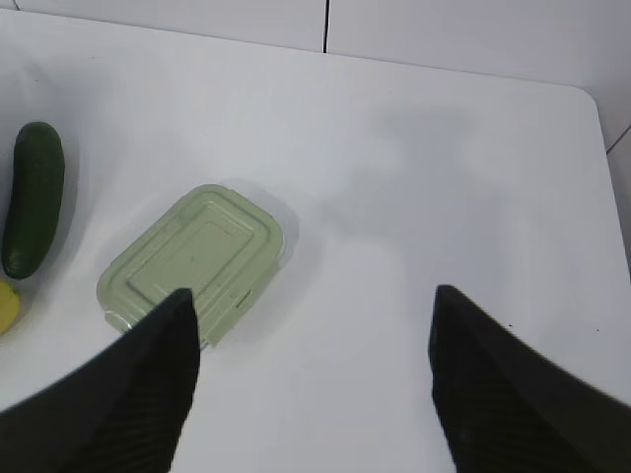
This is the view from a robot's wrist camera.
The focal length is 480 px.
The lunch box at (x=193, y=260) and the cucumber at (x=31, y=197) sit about 17.5cm from each other.
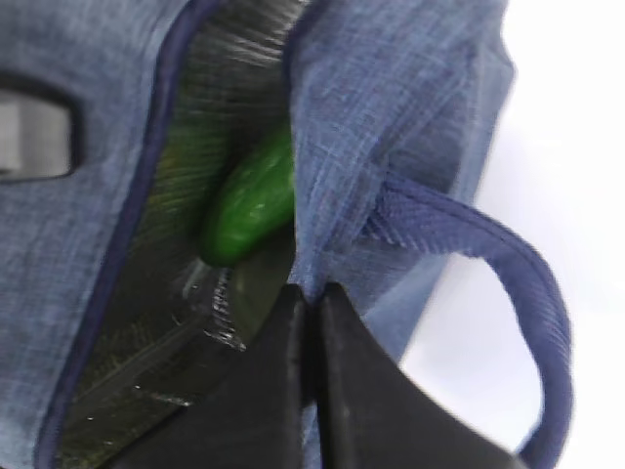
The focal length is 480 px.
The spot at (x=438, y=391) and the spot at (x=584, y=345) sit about 8.3cm from each other.
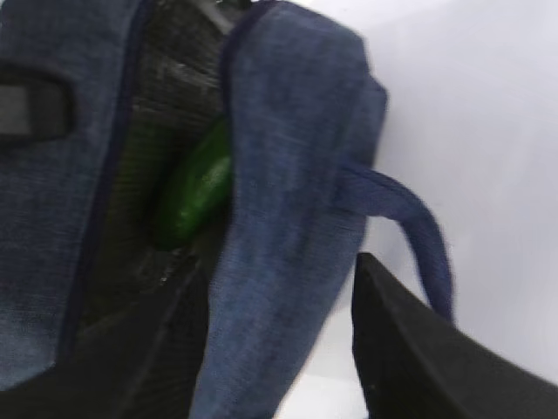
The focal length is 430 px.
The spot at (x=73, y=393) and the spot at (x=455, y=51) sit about 30.4cm from each other.
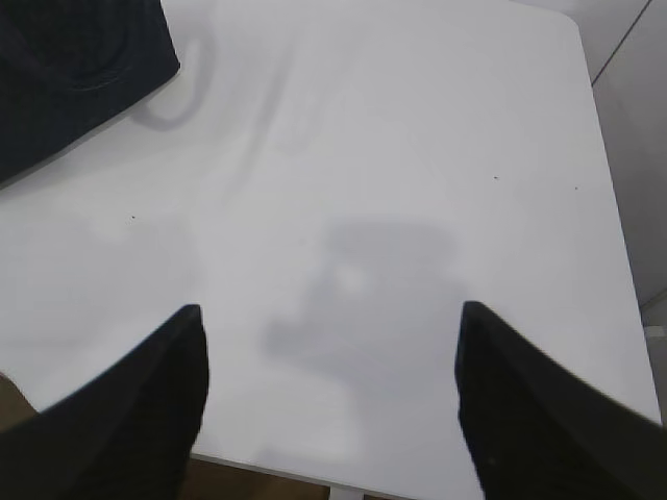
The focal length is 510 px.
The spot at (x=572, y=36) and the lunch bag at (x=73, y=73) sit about 55.0cm from each other.
